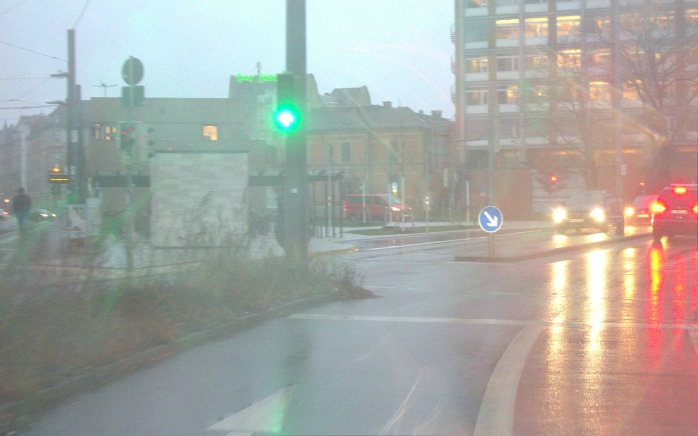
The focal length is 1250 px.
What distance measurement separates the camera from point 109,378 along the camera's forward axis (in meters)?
9.83

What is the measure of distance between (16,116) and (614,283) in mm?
13325

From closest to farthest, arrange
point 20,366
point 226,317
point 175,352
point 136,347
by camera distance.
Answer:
1. point 20,366
2. point 136,347
3. point 175,352
4. point 226,317

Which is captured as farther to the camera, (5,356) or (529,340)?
(529,340)

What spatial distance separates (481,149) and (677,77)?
136ft

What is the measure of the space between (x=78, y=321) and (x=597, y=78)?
63.7 ft

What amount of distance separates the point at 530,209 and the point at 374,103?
425 cm

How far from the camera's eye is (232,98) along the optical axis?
74481mm

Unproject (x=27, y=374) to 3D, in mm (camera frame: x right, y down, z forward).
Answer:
(-2292, 1148, 8932)

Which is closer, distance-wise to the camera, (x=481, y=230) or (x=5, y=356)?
(x=5, y=356)

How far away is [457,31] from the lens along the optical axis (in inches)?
1105

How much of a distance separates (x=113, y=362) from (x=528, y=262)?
1903cm

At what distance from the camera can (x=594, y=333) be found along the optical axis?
91.0 feet

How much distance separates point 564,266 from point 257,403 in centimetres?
1972

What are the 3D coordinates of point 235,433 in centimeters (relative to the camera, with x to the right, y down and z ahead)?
(-71, 140, 801)

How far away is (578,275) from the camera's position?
2797 cm

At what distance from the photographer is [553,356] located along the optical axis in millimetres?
27897

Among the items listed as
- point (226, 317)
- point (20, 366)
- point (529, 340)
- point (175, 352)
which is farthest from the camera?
point (529, 340)

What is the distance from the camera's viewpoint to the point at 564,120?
27995 mm

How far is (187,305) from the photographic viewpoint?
1365cm

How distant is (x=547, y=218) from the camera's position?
28.1 m

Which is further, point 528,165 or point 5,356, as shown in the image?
point 528,165

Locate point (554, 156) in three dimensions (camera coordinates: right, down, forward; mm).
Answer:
(4673, -1269, 28015)
